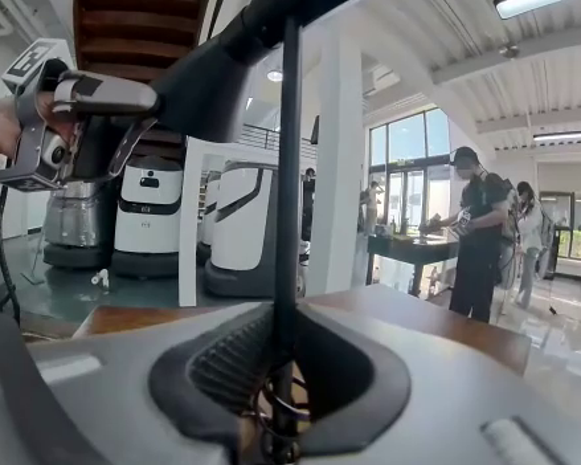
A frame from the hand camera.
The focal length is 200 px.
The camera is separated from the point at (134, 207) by 4.7ft.
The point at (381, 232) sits 5.2ft from the camera.
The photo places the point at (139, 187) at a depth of 4.7ft.
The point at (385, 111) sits 20.2ft from the camera.
